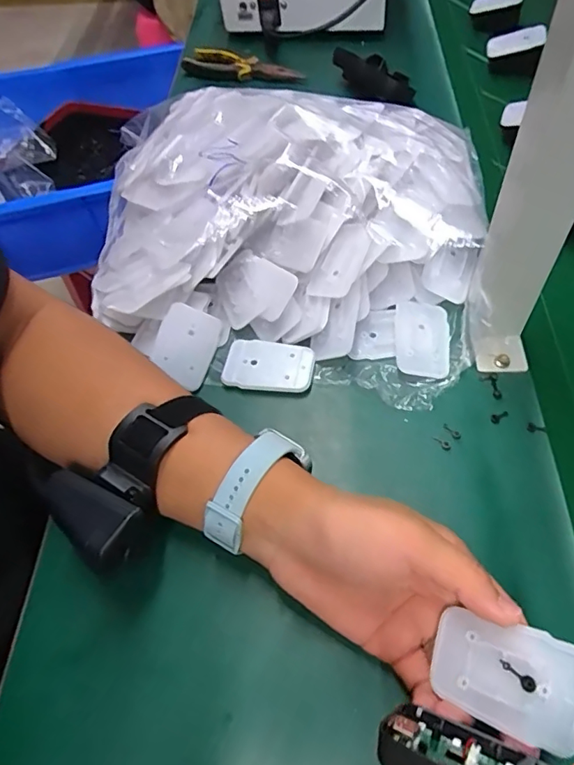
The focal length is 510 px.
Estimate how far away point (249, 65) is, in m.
0.63
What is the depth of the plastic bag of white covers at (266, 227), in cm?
43.4
